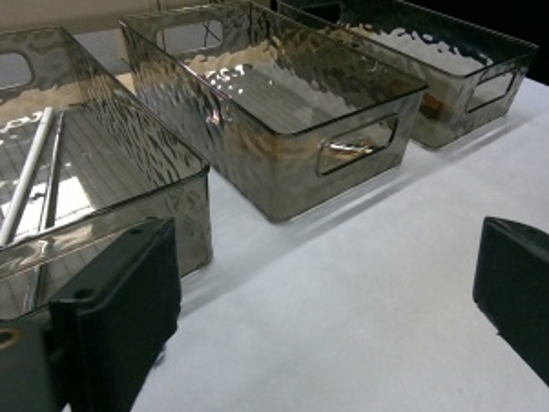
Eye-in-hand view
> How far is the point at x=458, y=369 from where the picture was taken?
Approximately 21.3 centimetres.
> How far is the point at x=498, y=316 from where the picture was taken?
Approximately 8.5 centimetres.
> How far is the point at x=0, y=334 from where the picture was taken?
Approximately 6.3 centimetres.
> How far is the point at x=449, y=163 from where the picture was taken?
Approximately 36.6 centimetres.
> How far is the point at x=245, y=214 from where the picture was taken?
Approximately 30.2 centimetres.
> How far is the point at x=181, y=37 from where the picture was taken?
Approximately 44.1 centimetres.
